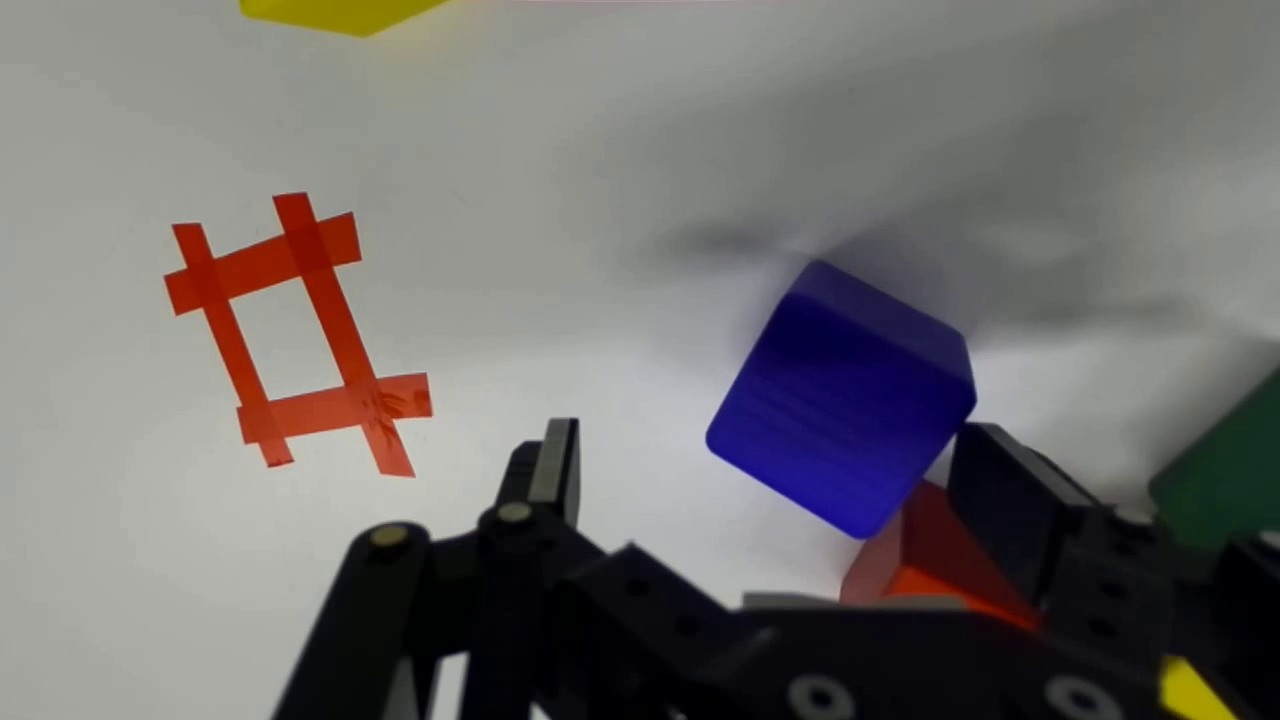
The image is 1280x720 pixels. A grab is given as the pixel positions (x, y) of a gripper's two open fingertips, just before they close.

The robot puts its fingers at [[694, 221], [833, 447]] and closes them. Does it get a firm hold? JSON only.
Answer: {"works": false, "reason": "finger_hits_object"}

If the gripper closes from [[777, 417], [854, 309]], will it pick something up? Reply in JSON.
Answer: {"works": false, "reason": "too_narrow"}

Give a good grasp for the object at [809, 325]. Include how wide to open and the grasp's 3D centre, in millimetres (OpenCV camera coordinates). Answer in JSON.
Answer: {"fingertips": [[728, 317], [962, 449]], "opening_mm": 73, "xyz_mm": [60, 6, 192]}

